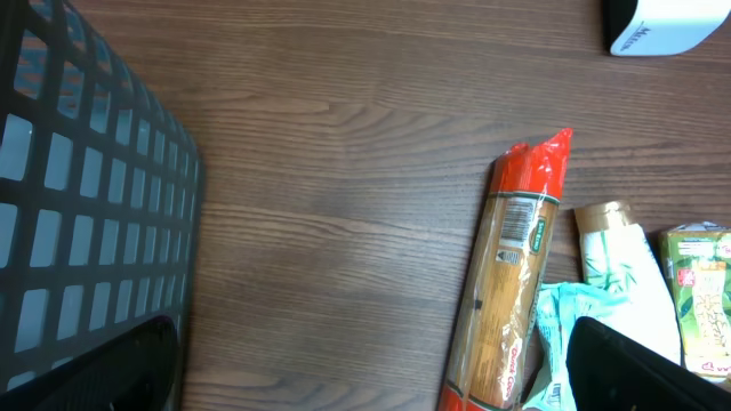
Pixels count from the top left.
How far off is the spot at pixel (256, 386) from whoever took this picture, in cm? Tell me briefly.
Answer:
The z-distance from the camera to the spot at pixel (256, 386) is 35.9 centimeters.
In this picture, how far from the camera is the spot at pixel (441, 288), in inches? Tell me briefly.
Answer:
The z-distance from the camera to the spot at pixel (441, 288) is 14.6 inches.
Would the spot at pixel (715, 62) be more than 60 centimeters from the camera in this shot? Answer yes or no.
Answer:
no
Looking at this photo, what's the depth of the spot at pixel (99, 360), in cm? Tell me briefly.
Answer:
Along the camera's viewing axis, the spot at pixel (99, 360) is 6.9 centimeters out.
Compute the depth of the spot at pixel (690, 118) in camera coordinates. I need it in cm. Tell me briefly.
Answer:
From the lens, the spot at pixel (690, 118) is about 39.6 centimeters away.
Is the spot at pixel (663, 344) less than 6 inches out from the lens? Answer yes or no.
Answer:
no
